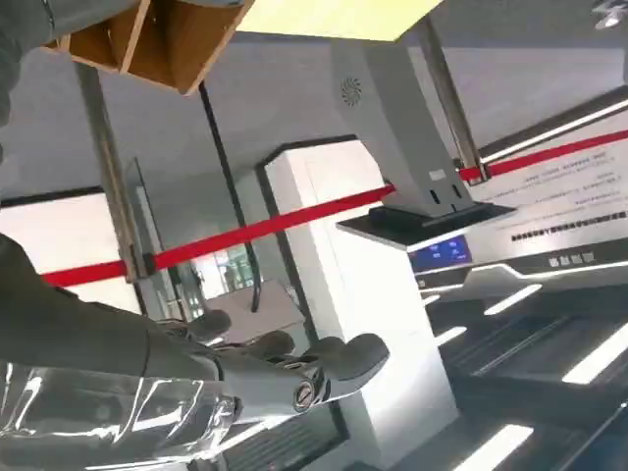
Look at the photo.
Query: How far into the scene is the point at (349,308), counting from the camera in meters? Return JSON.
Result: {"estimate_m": 3.24}
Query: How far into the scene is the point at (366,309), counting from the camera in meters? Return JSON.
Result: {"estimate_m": 3.31}
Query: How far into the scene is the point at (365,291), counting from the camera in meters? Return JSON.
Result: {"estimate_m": 3.35}
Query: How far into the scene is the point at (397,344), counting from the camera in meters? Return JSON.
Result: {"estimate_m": 3.35}
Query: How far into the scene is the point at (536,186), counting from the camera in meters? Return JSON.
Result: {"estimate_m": 6.65}
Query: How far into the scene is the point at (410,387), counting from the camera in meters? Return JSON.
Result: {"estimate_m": 3.30}
